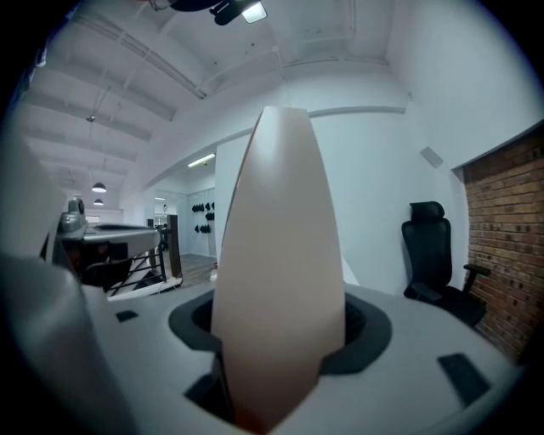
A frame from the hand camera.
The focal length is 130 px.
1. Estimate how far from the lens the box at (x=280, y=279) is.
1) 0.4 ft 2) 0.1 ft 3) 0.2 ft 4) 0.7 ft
3
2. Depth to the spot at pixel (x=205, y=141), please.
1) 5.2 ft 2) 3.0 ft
1
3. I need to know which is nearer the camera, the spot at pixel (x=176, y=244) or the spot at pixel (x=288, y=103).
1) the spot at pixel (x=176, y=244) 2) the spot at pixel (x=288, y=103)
2
